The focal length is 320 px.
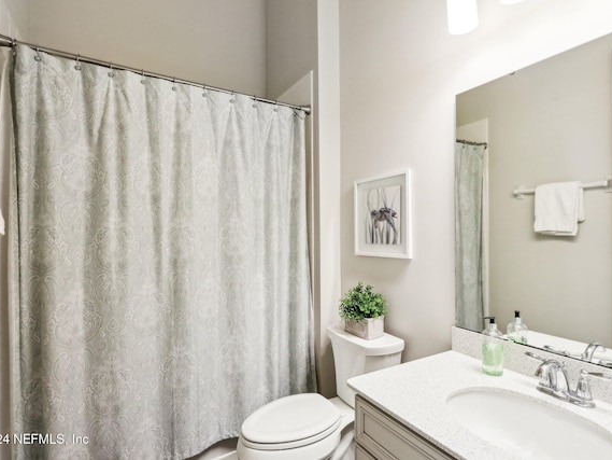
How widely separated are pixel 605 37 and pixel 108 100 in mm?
1726

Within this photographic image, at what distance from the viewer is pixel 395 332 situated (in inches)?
60.0

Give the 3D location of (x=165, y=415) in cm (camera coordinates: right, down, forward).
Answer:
(-63, 83, 147)

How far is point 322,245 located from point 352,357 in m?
0.61

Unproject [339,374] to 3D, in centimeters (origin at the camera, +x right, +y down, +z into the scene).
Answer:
(16, 70, 156)

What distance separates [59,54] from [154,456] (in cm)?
171

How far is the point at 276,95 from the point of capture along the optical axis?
231 cm

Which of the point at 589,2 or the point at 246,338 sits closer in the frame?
the point at 589,2

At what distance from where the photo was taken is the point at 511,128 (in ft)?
3.43

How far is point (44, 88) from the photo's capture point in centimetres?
128

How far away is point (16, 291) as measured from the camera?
1222 millimetres

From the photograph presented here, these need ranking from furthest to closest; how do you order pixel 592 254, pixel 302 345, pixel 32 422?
pixel 302 345
pixel 32 422
pixel 592 254

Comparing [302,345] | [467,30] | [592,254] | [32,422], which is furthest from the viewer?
[302,345]

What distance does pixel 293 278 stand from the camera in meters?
1.81

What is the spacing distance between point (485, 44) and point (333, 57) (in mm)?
937

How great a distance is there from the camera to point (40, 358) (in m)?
1.29

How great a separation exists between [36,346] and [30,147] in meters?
0.77

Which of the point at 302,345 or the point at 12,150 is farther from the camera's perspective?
the point at 302,345

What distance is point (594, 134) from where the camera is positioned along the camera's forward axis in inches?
33.3

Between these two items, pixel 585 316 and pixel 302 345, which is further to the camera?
pixel 302 345

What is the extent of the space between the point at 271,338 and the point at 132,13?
2200 mm

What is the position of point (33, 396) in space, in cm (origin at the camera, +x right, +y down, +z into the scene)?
(-105, 65, 128)

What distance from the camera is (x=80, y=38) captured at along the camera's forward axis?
1.97 meters
